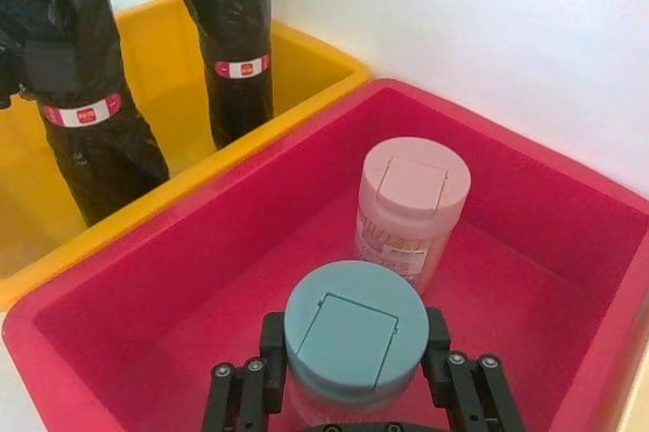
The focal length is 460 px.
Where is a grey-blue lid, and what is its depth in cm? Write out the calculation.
Location: (355, 324)
Edge pixels: (283, 332), (429, 332)
Size in the image = 429 − 283 = 146 px
Physical size ≈ 4.8 cm
Distance = focal length × physical size / size in the image = 460 × 4.8 / 146 = 15.1 cm
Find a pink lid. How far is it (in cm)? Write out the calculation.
Location: (414, 196)
Edge pixels: (364, 169), (463, 204)
Size in the image = √((463 − 364)² + (204 − 169)²) = 105 px
Physical size ≈ 4.6 cm
Distance = focal length × physical size / size in the image = 460 × 4.6 / 105 = 20.2 cm
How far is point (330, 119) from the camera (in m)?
0.254
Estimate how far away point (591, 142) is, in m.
0.237
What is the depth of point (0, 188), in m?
0.292
